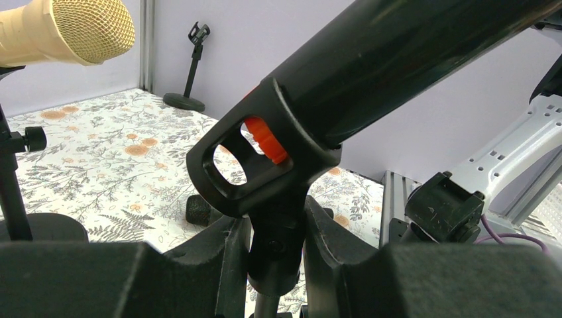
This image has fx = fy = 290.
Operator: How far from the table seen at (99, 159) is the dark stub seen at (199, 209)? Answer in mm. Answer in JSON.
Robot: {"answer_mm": 234}
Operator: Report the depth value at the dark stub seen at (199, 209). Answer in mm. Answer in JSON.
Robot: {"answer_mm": 388}
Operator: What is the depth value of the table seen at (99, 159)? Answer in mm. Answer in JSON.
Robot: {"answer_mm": 485}
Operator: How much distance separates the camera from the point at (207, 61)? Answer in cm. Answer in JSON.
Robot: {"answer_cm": 77.2}
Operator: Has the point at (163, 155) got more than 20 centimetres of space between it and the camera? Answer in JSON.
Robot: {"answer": true}
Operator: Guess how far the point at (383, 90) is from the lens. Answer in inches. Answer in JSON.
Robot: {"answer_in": 3.0}
